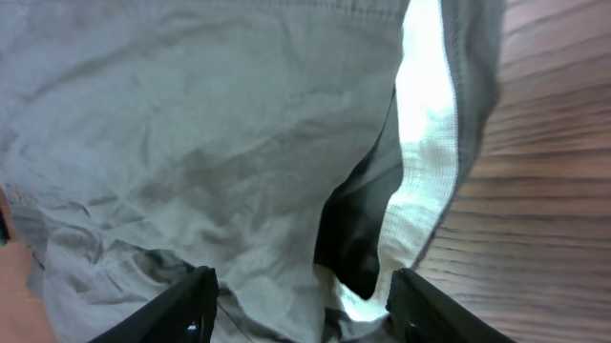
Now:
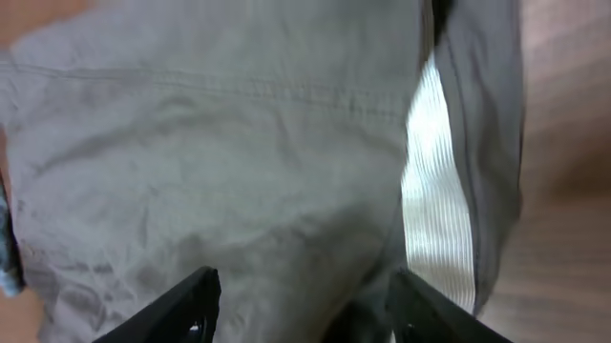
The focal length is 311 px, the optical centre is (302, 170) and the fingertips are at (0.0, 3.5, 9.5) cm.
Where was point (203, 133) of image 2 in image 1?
[208, 43]
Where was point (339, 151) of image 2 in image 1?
[340, 52]
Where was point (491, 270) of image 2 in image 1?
[474, 147]
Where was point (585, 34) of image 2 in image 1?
out of view
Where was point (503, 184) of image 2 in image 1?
[485, 69]
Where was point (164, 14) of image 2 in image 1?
out of view
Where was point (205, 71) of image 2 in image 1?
out of view
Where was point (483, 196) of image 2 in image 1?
[470, 79]
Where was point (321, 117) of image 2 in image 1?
[324, 18]
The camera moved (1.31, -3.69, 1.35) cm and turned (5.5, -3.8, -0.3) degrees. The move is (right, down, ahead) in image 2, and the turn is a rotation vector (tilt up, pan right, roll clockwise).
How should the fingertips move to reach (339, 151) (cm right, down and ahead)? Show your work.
Same point in image 1: (340, 52)
Lens distortion: small
With the camera's turn undone = (340, 52) rotated by (-5.5, 3.8, 0.3) degrees = (360, 84)
Parallax in y = 84 − 151 = -67 px
Pixels from centre = 84 − 170 = -86 px
Depth = (focal length × move down − pixels from centre × move ahead) ÷ parallax = (311 × (-3.69) − (-86) × 1.35) ÷ (-67) = (-1147.59 − (-116.1)) ÷ (-67) = -1031.49 ÷ (-67) = 15.4 cm
Right of the camera = (x − centre x) × depth ÷ focal length = (339 − 302) × 15.4 ÷ 311 = 1.8 cm
Down from the camera = (y − centre y) × depth ÷ focal length = (151 − 170) × 15.4 ÷ 311 = -0.9 cm
Offset = (right, down, depth) − fingertips = (1.8, -0.9, 15.4) − (0.0, 3.5, 9.5) = (1.8, -4.4, 5.9) cm
Would closing now pinch that exact spot? no
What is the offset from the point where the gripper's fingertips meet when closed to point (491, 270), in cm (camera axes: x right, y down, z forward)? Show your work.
Same point in image 1: (474, 147)
Lens distortion: small
With the camera's turn undone = (474, 147) rotated by (-5.5, 3.8, 0.3) degrees = (502, 178)
Parallax in y = 178 − 270 = -92 px
Pixels from centre = 178 − 170 = 8 px
Depth = (focal length × move down − pixels from centre × move ahead) ÷ parallax = (311 × (-3.69) − 8 × 1.35) ÷ (-92) = (-1147.59 − 10.8) ÷ (-92) = -1158.39 ÷ (-92) = 12.6 cm
Right of the camera = (x − centre x) × depth ÷ focal length = (491 − 302) × 12.6 ÷ 311 = 7.7 cm
Down from the camera = (y − centre y) × depth ÷ focal length = (270 − 170) × 12.6 ÷ 311 = 4.1 cm
Offset = (right, down, depth) − fingertips = (7.7, 4.1, 12.6) − (0.0, 3.5, 9.5) = (7.7, 0.6, 3.1) cm
Would closing now pinch that exact spot? no
